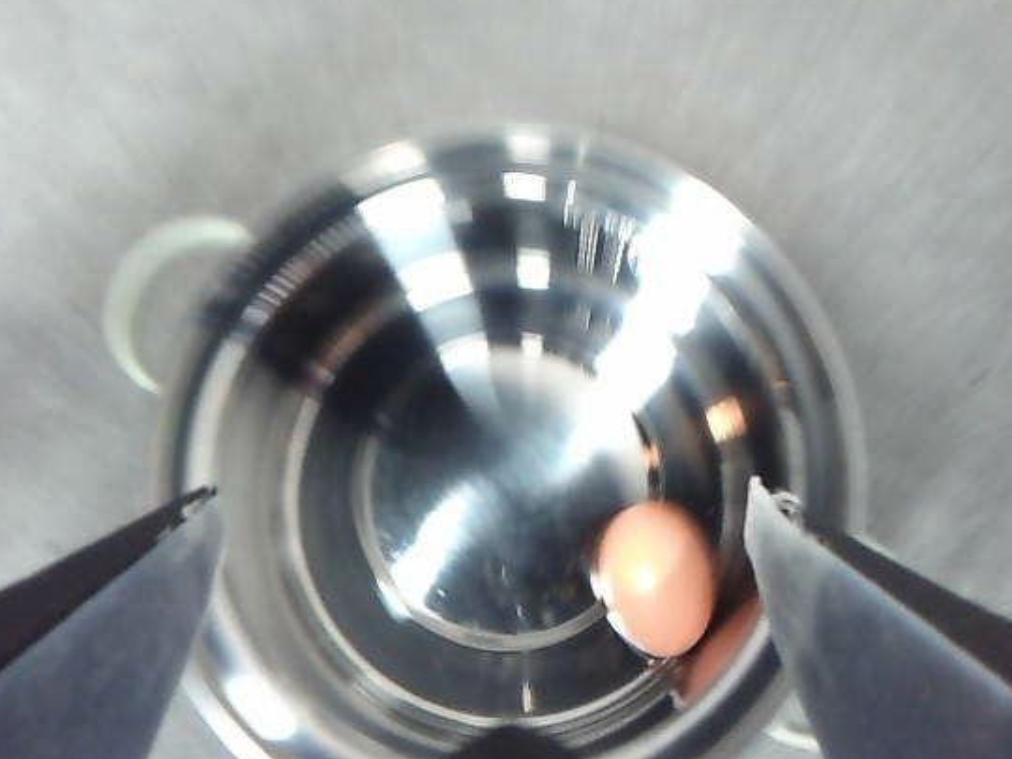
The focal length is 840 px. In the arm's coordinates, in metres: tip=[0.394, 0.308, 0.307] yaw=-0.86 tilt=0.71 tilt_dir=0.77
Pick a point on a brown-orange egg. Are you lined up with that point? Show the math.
Brown-orange egg: pixel (656, 580)
Spot straight below the gripper: (524, 594)
Gap right in the picture ~ 0.049 m
Gap up in the picture ~ 0.002 m
Picture right, in the arm's axes = (cos(yaw), sin(yaw)) = (cos(-0.86), sin(-0.86)) = (0.652, -0.758)
Picture up, in the arm's axes = (-sin(yaw), cos(yaw)) = (0.758, 0.652)
Move = gap right * picture right + gap up * picture up = 0.049 * (0.652, -0.758) + 0.002 * (0.758, 0.652) = (0.033, -0.036) m
Target = tip + move = (0.394, 0.308) + (0.033, -0.036) = (0.427, 0.272) m
Length of the move = sqrt(0.033**2 + (-0.036)**2) = 0.049 m
Lined up (within 0.02 m)? 0.049 >= 0.02, so no
